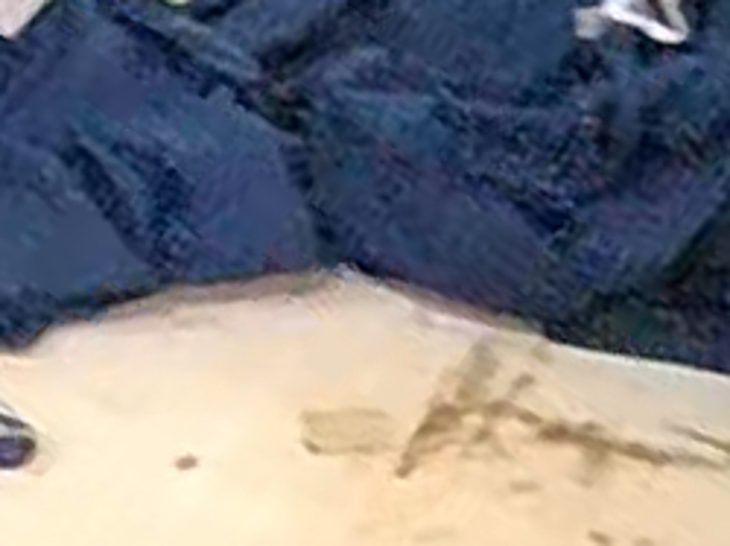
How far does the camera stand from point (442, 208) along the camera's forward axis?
732 millimetres

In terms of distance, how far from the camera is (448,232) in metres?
0.729

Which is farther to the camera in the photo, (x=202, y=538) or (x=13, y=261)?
(x=13, y=261)

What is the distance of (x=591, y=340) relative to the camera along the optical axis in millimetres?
701

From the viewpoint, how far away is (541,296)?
71.5 cm

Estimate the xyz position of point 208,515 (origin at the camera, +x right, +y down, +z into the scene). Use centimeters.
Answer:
(-5.4, 8.3, 60.6)

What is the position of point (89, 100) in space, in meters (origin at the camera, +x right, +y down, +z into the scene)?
(-0.124, -0.077, 0.782)

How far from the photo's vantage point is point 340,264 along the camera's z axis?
0.733 metres

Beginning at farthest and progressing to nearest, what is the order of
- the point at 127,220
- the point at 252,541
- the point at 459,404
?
the point at 127,220 > the point at 459,404 > the point at 252,541

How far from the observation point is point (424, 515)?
23.97 inches

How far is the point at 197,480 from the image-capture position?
0.621 m

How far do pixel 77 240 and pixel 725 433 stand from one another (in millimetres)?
270

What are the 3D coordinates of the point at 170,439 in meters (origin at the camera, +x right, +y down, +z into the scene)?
(-0.071, 0.061, 0.638)

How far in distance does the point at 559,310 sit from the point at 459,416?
79 millimetres

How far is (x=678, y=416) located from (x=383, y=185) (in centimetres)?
16.1

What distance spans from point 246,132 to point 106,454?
18.7 cm

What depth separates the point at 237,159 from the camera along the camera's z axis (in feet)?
2.474

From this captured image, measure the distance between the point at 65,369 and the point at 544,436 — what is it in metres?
0.183

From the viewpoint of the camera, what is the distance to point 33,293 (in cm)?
70.9

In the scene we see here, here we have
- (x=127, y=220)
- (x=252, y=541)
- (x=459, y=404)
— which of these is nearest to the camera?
(x=252, y=541)

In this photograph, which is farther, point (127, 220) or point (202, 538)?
point (127, 220)

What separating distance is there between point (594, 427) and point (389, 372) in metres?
0.080

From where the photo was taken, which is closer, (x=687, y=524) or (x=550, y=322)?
(x=687, y=524)
